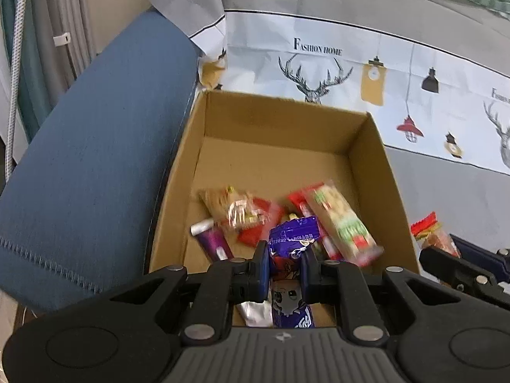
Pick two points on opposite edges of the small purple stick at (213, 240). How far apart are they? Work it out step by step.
True size ~ 3.4 cm
Endpoints: (200, 247), (224, 236)
Apparent size = sqrt((224 - 200)**2 + (247 - 236)**2) = 26 px
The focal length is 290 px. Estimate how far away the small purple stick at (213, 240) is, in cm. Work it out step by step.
Depth = focal length * true size / apparent size = 290 * 3.4 / 26 = 37.9 cm
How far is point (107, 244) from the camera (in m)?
0.237
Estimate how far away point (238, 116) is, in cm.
44.5
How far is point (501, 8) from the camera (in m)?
0.533
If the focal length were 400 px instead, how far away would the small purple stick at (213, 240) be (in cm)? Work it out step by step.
Depth = focal length * true size / apparent size = 400 * 3.4 / 26 = 52.3 cm
